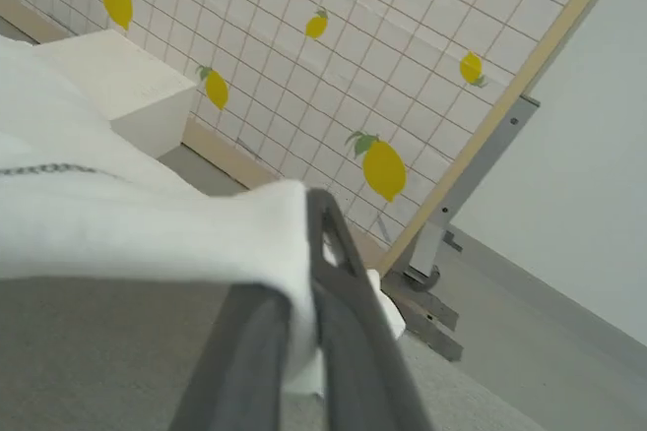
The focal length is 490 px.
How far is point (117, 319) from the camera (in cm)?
25.1
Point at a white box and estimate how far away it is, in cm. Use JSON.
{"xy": [117, 86], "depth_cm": 81.9}
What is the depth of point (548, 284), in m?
0.917
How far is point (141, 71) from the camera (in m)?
0.882
